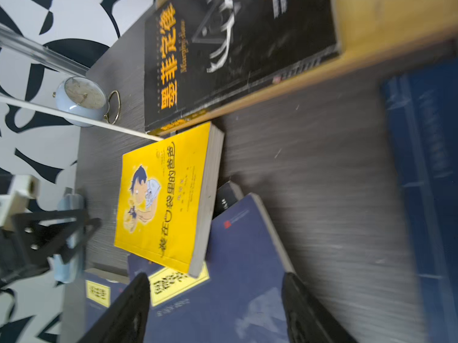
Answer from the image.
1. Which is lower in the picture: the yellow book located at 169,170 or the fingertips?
The fingertips are lower in the picture.
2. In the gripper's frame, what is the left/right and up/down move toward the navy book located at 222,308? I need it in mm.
The in-plane displacement from the gripper axis to the navy book located at 222,308 amounts to 6 millimeters right and 96 millimeters down.
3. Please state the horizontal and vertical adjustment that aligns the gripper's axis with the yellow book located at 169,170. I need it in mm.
To line the gripper up with the yellow book located at 169,170 in its own frame, it should move 58 millimeters left and 37 millimeters down.
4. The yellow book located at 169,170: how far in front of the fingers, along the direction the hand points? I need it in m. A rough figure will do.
The yellow book located at 169,170: 0.17 meters.
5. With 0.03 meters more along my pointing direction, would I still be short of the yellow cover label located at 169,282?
Yes
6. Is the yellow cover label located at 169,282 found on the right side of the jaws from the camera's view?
No
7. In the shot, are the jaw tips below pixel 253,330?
No.
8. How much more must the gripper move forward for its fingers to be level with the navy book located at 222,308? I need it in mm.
Close to 45 millimeters.
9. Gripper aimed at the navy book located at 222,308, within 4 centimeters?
No
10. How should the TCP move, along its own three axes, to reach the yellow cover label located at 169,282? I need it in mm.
You'd move 48 millimeters left, 112 millimeters down and 80 millimeters forward.
